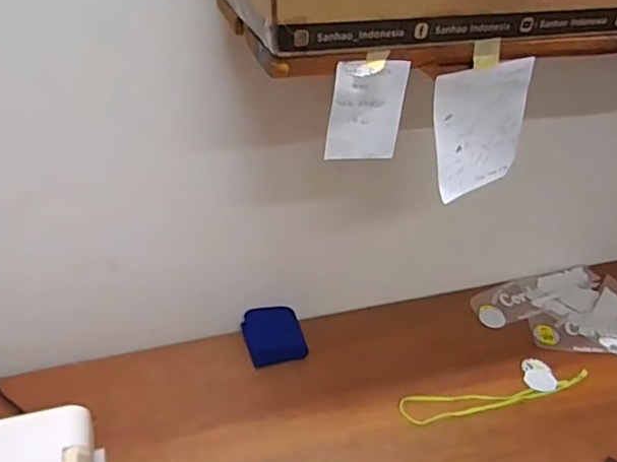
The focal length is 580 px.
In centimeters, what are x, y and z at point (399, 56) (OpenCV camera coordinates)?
(9.1, -17.3, 57.7)

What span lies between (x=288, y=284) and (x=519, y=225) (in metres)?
0.564

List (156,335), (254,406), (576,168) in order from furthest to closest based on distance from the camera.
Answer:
(576,168)
(156,335)
(254,406)

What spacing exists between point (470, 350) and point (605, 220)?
51.4 cm

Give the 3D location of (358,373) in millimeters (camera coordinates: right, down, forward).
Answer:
(94, 271, 1081)

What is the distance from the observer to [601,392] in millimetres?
1067

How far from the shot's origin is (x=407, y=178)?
1.153 meters

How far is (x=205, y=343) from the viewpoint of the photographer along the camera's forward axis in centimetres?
114.4

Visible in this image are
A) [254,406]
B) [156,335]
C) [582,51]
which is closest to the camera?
[582,51]

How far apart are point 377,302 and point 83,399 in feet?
1.983

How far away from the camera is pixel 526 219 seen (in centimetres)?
132.2

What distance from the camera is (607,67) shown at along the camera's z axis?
1.195 meters

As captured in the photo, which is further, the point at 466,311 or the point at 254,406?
the point at 466,311

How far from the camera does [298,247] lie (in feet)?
3.753

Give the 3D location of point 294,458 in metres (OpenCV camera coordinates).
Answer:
(-0.024, 0.376, 0.935)

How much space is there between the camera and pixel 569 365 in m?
1.124

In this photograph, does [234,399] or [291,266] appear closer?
[234,399]

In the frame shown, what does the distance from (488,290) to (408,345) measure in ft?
0.903

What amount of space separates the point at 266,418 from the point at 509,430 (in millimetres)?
428

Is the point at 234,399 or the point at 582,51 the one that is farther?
the point at 234,399

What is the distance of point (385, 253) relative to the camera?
119.7 cm

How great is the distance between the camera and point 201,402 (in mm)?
1032

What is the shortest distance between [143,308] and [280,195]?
1.114ft
